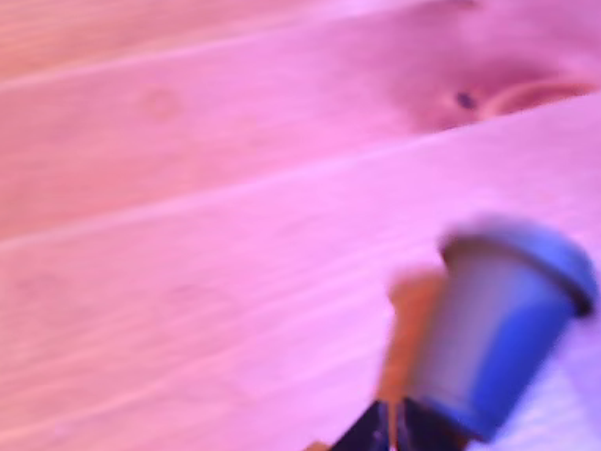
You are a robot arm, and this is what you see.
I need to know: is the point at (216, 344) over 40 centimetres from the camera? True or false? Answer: False
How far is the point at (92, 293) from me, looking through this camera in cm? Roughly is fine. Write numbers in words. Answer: Seventeen centimetres
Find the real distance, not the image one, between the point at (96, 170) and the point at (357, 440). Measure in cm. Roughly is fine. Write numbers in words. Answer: Eleven centimetres
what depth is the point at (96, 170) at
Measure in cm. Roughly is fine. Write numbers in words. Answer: Nineteen centimetres
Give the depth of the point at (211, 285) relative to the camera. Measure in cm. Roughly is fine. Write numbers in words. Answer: Eighteen centimetres
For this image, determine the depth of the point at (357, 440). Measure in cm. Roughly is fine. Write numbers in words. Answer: Eleven centimetres
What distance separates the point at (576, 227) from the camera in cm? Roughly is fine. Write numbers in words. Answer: Nineteen centimetres
